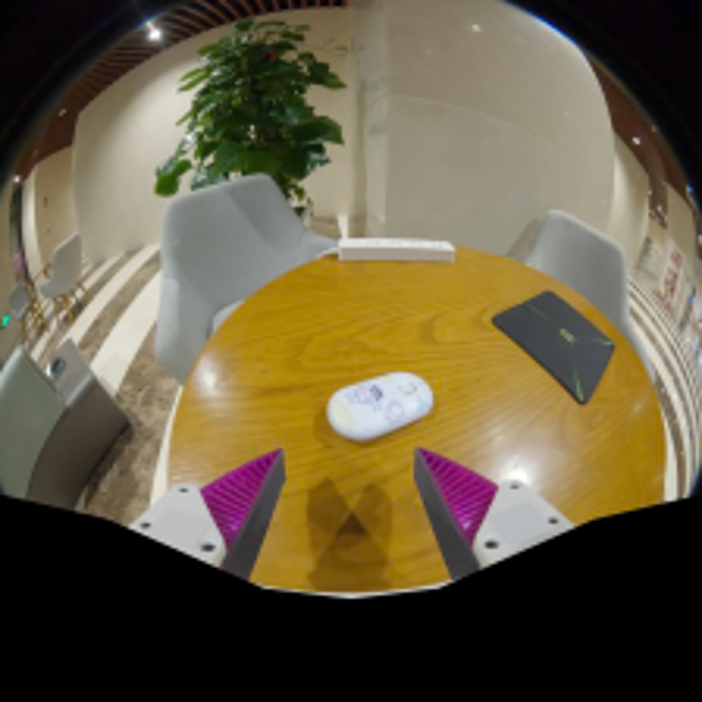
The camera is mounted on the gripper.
<question>The white mouse width? [cm]</question>
<answer>5.1</answer>
<question>Give the depth of the big leafy potted plant relative to the camera. [cm]</question>
<answer>91.8</answer>
<question>distance from camera to the white mouse? [cm]</question>
<answer>24.3</answer>
